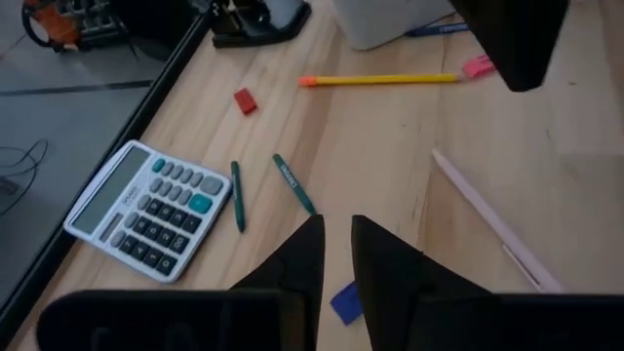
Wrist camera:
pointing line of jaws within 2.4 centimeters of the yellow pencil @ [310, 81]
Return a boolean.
False
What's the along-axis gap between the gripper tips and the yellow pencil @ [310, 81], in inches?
About 11.7 inches.
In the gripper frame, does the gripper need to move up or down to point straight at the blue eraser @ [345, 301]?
Down.
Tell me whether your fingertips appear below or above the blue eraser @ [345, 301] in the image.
Above.
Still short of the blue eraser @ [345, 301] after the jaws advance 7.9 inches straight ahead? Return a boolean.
False
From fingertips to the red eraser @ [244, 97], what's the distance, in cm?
About 33.4 centimeters.
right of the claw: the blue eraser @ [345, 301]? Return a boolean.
True
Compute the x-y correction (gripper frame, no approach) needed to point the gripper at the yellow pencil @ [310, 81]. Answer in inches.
0.6 inches to the left, 1.4 inches up.
